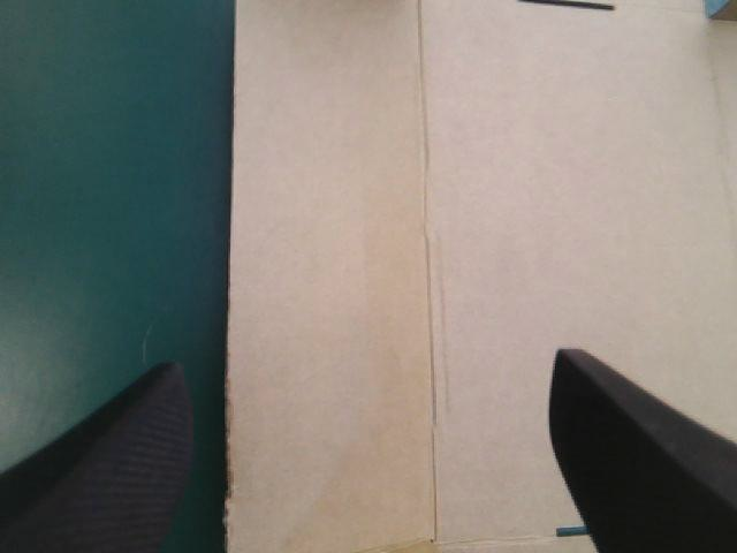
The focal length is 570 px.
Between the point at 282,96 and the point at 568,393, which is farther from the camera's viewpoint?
the point at 282,96

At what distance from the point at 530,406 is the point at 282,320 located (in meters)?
0.132

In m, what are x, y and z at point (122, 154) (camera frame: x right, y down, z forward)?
(-0.115, -0.044, 0.273)

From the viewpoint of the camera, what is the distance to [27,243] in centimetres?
25.7

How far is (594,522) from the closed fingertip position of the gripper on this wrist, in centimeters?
4.6

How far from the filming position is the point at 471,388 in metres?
0.284

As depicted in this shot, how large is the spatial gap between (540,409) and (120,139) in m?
0.245

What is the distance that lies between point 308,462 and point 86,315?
12.0 centimetres

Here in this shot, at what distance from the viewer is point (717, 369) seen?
31.3cm

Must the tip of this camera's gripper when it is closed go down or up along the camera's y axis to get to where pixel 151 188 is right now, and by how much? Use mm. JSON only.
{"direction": "up", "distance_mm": 60}

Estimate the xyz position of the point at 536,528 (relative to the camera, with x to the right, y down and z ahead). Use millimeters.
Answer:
(83, 136, 279)

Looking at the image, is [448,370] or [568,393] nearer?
[568,393]

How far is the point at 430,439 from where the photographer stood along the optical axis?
0.276m

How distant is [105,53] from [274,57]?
82 mm

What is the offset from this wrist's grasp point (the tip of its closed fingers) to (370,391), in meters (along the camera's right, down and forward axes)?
(0.001, 0.037, 0.154)

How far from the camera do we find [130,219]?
0.267m

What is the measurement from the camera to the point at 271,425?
0.263 meters

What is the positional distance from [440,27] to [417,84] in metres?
0.038

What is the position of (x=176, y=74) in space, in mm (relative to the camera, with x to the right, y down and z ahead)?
(-93, -87, 286)

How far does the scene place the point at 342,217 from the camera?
0.942 ft

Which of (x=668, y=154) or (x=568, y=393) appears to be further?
(x=668, y=154)

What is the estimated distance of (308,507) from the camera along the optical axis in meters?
0.260

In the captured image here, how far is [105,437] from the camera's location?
0.285 feet

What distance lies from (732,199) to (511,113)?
0.141 metres

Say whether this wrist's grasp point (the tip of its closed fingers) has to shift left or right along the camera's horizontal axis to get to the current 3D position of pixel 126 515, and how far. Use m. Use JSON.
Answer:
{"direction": "left", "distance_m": 0.039}
